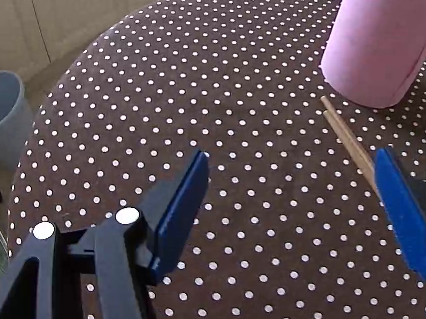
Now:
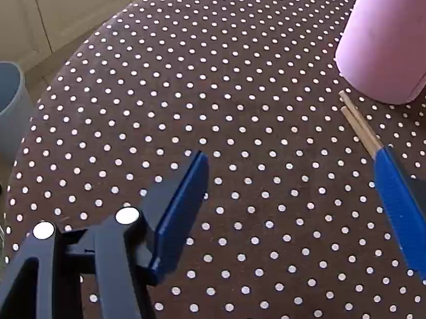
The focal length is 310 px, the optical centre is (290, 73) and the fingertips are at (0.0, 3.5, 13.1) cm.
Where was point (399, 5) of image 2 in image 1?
[377, 13]
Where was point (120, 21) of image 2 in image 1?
[116, 32]
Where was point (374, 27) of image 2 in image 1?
[355, 35]
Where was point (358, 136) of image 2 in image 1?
[340, 138]
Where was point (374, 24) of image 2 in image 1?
[354, 32]
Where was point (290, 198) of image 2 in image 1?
[274, 196]
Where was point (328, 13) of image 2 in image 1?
[315, 22]
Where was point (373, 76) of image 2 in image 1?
[356, 82]
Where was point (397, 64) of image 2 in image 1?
[377, 69]
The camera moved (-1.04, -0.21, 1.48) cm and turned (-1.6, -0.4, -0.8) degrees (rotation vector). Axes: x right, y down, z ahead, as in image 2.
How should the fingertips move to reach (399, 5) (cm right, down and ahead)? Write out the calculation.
Match in image 1: (377, 13)
Lens distortion: too large to triangulate
Depth by eye ≈ 21.2 cm
Right of the camera ≈ 7.9 cm
Down from the camera ≈ -5.0 cm
Offset = (right, down, depth) − fingertips = (7.9, -5.0, 21.2) − (0.0, 3.5, 13.1) = (7.9, -8.5, 8.1) cm
Is that point where the fingertips would close? no
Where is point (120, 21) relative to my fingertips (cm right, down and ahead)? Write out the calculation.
Match in image 1: (116, 32)
Lens distortion: too large to triangulate
Depth by eye ≈ 26.8 cm
Right of the camera ≈ -16.7 cm
Down from the camera ≈ -5.2 cm
Offset = (right, down, depth) − fingertips = (-16.7, -5.2, 26.8) − (0.0, 3.5, 13.1) = (-16.7, -8.7, 13.7) cm
Is that point where the fingertips would close? no
